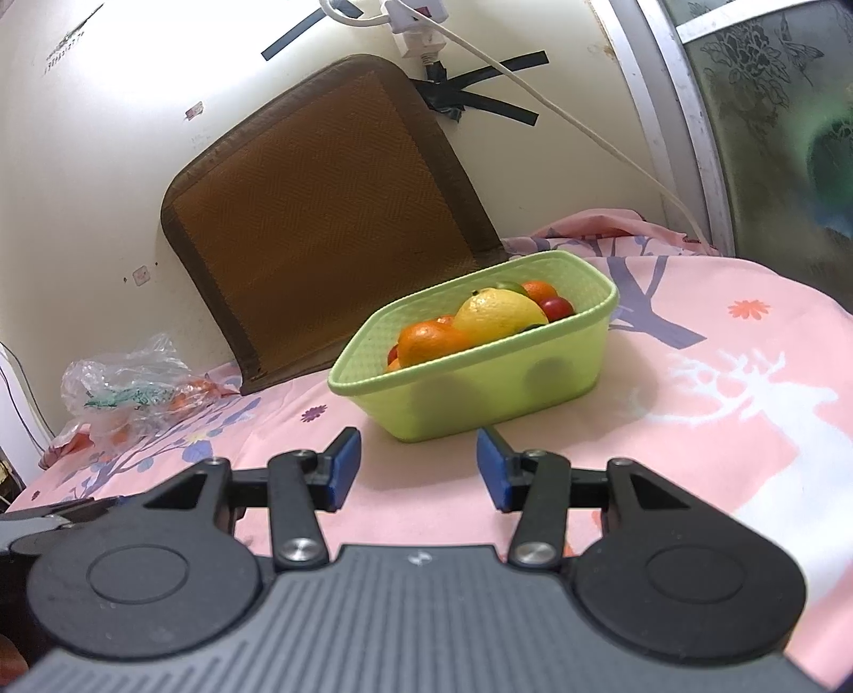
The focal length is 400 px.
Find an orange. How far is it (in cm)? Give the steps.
Pixel: (421, 343)
Edge pixels: (397, 349), (459, 331)
Size in pixels = √((459 - 397)² + (349 - 331)²) = 65 px
Real size ≈ 3.6 cm
Depth = focal length × real size / size in pixels = 400 × 3.6 / 65 = 22.2 cm
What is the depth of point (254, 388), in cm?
47.2
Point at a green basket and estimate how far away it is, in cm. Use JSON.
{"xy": [513, 376], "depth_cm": 19.9}
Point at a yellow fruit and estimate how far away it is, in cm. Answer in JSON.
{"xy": [496, 314], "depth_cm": 22.7}
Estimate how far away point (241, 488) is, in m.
0.086
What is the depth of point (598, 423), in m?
0.184
